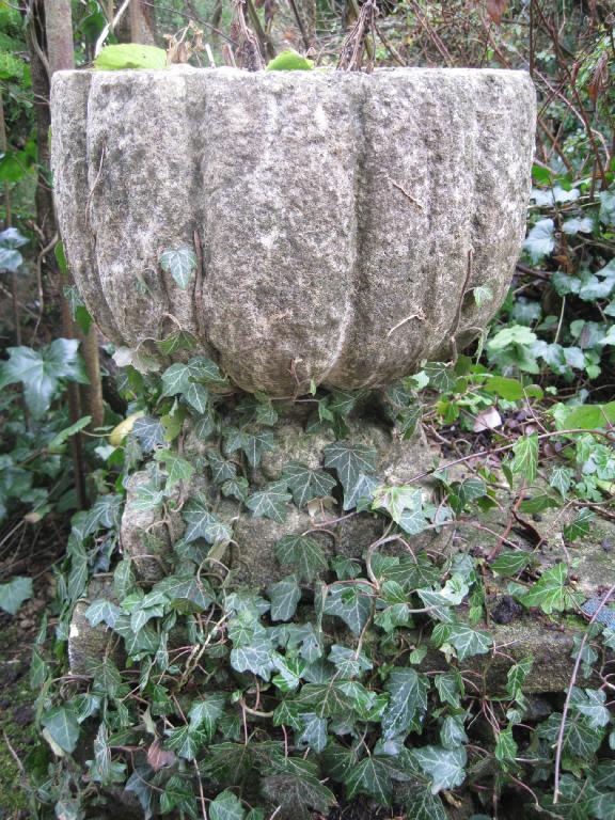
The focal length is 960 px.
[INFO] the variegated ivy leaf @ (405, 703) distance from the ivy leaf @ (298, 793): 11.4 cm
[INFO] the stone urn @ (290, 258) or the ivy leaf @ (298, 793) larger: the stone urn
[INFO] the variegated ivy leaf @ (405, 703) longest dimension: 5.8 cm
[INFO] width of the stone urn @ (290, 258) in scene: 35.4 cm
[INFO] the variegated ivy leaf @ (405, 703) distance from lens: 79.7 cm
